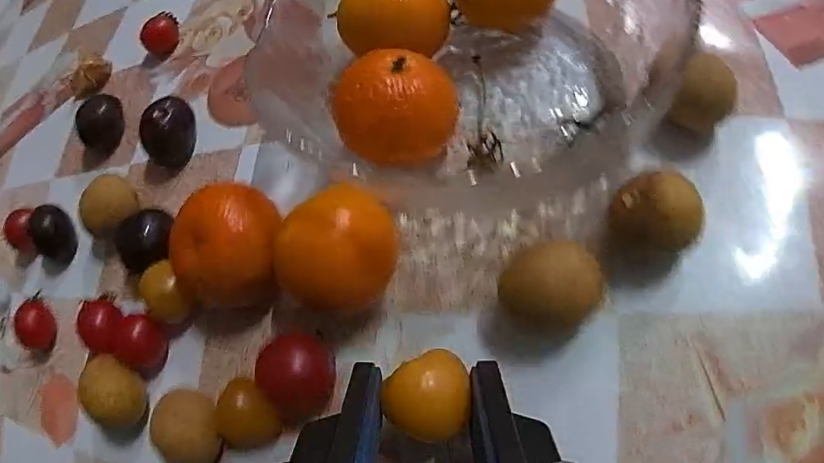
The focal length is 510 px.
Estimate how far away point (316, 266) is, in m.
0.129
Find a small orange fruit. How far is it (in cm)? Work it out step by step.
Position in the image: (394, 104)
Edge pixels: (332, 107), (459, 107)
Size in pixels = 459 - 332 = 127 px
True size ≈ 3.6 cm
Distance from the camera = focal length × true size / size in pixels = 510 × 3.6 / 127 = 14.5 cm
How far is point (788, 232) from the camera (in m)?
0.126
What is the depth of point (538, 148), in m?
0.154
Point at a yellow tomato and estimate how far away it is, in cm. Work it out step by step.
Position in the image: (427, 394)
Edge pixels: (410, 360), (447, 439)
Size in pixels = √((447 - 410)² + (439 - 360)²) = 87 px
True size ≈ 2.0 cm
Distance from the camera = focal length × true size / size in pixels = 510 × 2.0 / 87 = 11.7 cm
